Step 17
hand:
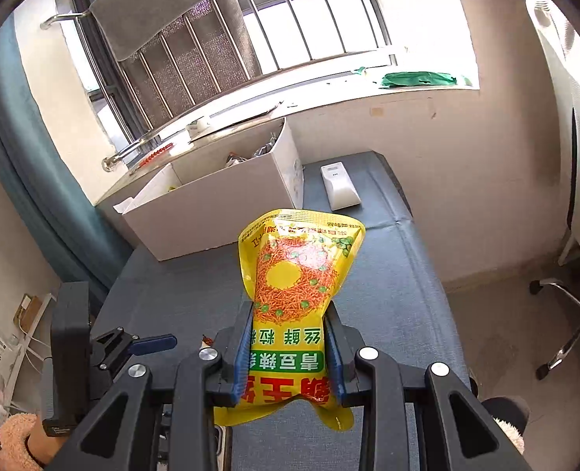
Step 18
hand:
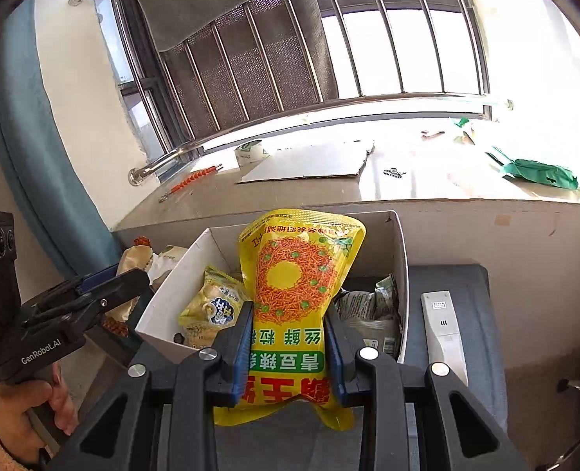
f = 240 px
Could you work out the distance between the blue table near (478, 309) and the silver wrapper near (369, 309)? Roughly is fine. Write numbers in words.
Eight inches
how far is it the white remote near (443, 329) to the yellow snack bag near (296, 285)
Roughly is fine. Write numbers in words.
Nine inches
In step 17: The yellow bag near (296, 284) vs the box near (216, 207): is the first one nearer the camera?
Yes
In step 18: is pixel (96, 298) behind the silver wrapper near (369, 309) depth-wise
No
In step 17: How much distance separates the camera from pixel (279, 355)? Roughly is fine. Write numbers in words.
Three inches
